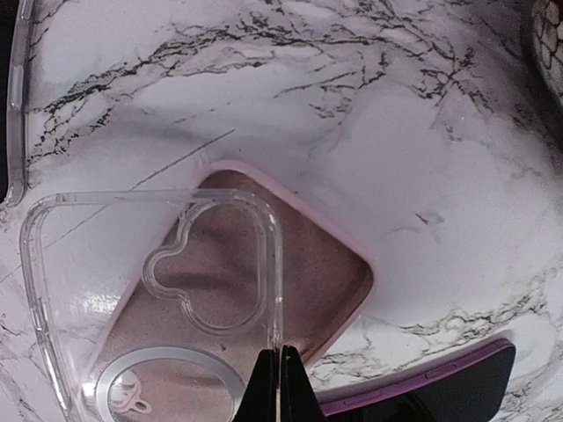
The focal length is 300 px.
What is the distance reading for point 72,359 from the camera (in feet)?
0.388

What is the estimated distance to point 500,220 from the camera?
0.111 meters

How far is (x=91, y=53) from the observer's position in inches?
3.76

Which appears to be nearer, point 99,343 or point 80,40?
point 80,40

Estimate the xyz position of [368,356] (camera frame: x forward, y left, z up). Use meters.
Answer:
(0.120, -0.042, -0.066)

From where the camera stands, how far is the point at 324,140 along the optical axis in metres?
0.104

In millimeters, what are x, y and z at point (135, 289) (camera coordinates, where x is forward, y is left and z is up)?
(112, 57, -33)

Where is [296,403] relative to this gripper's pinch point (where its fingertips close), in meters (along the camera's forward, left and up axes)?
(-0.031, -0.004, 0.005)

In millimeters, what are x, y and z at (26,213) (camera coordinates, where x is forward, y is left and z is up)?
(106, 112, -2)

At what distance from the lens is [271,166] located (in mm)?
105

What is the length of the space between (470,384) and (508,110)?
0.138 meters

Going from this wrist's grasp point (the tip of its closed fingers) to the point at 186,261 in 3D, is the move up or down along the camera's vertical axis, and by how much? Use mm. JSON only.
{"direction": "up", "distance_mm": 32}

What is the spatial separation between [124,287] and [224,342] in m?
0.047

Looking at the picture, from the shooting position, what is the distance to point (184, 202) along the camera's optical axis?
0.349ft

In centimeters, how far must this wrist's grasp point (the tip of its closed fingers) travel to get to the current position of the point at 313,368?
3.6

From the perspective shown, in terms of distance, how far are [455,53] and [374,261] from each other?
93 mm

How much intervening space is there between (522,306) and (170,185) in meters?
0.183

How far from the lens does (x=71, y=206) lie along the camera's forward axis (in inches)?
4.17

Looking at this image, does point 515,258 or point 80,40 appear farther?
point 515,258

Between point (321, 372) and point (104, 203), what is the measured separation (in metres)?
0.116

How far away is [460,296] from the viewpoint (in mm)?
116

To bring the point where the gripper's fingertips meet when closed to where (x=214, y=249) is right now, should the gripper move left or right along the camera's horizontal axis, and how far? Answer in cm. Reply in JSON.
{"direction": "left", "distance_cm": 2.3}

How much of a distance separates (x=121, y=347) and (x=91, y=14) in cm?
14.6

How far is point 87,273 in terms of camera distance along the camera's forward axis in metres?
0.111
